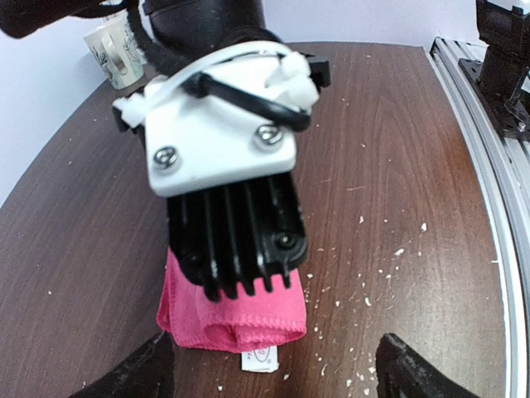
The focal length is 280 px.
Determine where the small white label lies with respect to the gripper's fingertips, reporting x, y, z in millimeters with camera axes x right, y up, z forward. (-9, -48, 72)
